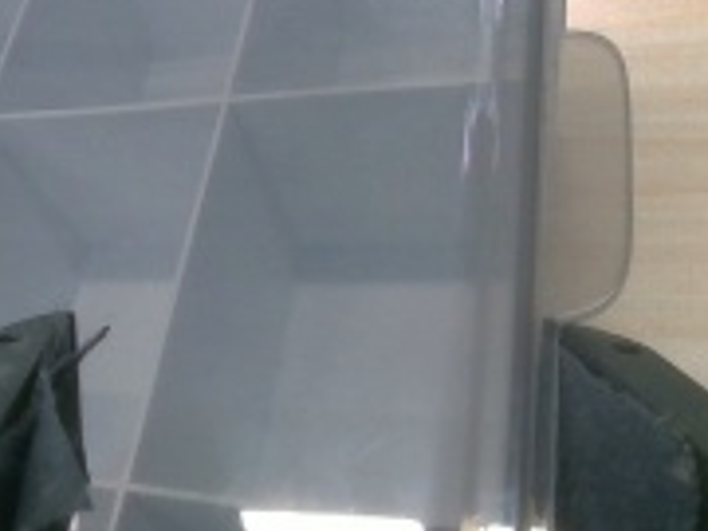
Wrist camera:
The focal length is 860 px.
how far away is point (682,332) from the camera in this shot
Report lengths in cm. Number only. 18.9
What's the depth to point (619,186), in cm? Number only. 20.2
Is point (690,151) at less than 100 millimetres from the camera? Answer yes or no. No
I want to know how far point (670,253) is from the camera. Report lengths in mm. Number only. 197
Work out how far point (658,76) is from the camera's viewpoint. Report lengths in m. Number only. 0.220
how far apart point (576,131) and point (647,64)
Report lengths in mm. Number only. 29
